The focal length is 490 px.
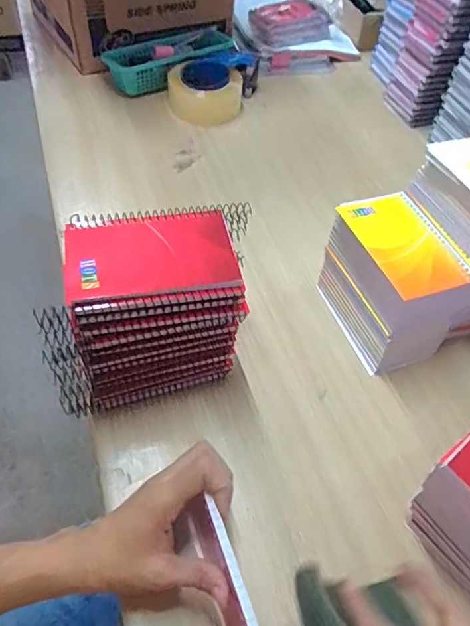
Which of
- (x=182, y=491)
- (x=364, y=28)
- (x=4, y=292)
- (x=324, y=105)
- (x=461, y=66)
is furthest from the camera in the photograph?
(x=4, y=292)

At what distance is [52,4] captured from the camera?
37.93 inches

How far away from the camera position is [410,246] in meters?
0.48

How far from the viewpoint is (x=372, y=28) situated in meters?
1.00

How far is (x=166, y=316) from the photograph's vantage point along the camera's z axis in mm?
387

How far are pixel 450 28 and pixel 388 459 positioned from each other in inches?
25.19

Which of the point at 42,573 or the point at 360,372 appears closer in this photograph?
the point at 42,573

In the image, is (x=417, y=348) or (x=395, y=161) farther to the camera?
(x=395, y=161)

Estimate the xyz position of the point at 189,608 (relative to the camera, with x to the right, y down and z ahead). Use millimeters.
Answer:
(-35, 227, 382)

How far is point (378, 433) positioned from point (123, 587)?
273 mm

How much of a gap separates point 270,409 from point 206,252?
6.86 inches

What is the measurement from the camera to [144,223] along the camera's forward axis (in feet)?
1.33

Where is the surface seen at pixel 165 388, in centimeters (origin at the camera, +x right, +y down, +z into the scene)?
(-6.7, 7.3, 47.6)

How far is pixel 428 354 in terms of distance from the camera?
53.9 centimetres

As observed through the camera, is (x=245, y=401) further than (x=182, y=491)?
Yes

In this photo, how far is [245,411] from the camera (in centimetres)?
48.0

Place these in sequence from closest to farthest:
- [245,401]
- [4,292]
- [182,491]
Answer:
1. [182,491]
2. [245,401]
3. [4,292]

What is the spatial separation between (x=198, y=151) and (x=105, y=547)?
0.58m

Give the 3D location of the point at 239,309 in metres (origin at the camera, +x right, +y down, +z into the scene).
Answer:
(0.004, -0.003, 0.403)

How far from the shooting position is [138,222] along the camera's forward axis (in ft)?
1.34

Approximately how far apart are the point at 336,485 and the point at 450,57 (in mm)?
665

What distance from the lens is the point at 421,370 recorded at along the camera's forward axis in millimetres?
527

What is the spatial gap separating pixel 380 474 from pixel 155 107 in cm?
65.5
